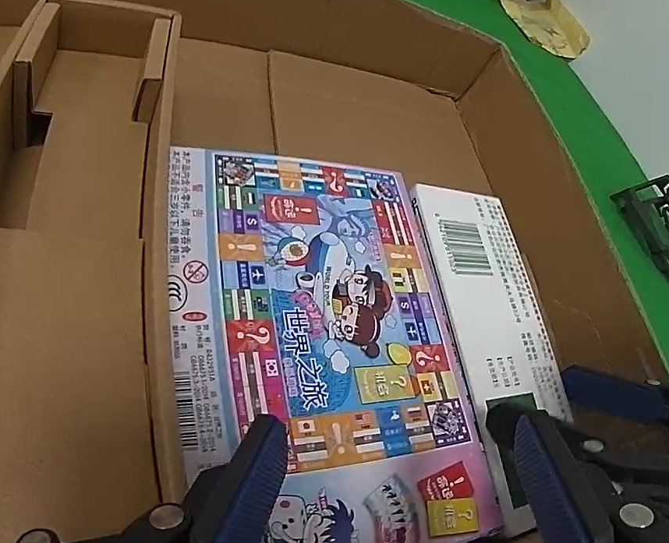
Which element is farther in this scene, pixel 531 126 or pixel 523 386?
pixel 531 126

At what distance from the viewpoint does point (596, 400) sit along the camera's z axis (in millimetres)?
205

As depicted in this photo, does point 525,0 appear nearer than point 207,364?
No

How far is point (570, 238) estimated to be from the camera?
279 millimetres

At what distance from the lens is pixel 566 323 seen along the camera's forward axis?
0.911 feet

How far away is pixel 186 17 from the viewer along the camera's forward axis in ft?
0.937

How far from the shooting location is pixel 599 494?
0.078 meters

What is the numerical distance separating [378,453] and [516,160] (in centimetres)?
24.4

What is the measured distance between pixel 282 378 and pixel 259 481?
7.8 cm

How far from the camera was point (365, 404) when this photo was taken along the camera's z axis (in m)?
0.176

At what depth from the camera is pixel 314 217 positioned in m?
0.212

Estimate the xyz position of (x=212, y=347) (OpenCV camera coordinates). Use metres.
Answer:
(-0.043, 0.026, 0.165)

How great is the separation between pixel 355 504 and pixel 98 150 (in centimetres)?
17.6

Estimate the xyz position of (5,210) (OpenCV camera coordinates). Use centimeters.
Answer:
(-14.0, -2.7, 16.8)

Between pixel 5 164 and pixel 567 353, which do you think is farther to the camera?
pixel 567 353

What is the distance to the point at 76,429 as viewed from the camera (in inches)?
4.78
